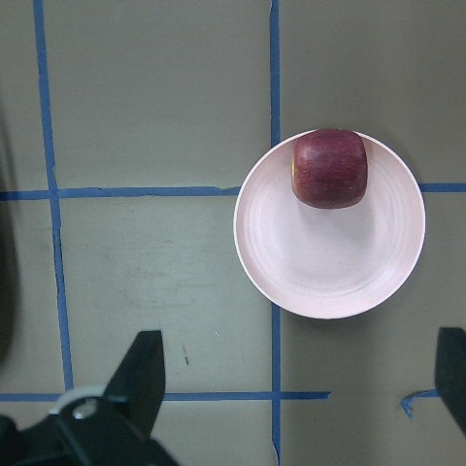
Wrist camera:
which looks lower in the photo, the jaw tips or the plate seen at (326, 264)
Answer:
The jaw tips.
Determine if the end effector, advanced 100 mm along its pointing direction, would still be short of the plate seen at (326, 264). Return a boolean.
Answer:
True
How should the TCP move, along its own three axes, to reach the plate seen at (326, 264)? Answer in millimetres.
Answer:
47 mm to the right, 66 mm down, 330 mm forward.
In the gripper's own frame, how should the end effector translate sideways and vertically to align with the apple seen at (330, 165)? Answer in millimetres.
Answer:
40 mm to the right, 45 mm up.
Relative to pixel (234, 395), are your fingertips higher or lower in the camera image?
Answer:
Higher.
